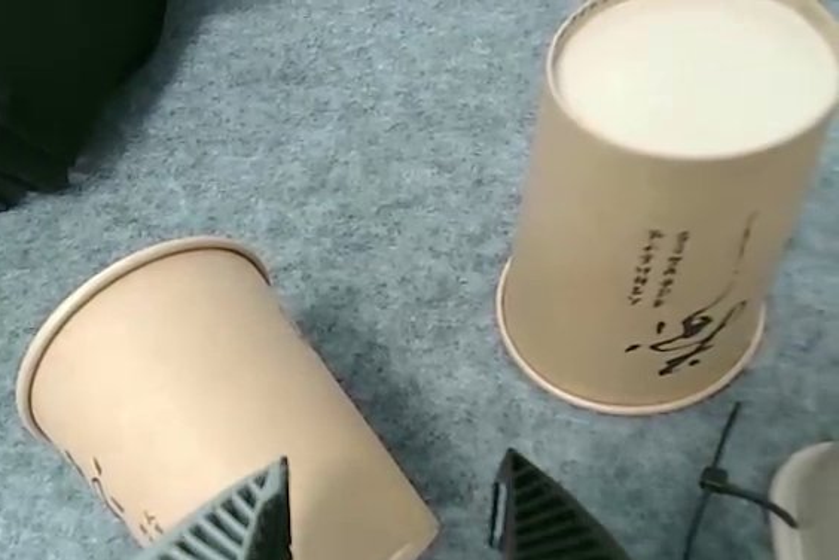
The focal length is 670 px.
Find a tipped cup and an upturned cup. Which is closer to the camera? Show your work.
Tipped cup: at (186, 387), depth ≈ 15.0 cm
Upturned cup: at (661, 192), depth ≈ 12.8 cm
Comparison: 12.8 < 15.0
Closer to the camera: upturned cup
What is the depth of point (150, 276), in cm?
15.8
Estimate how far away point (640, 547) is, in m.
0.177
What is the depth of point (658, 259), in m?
0.143
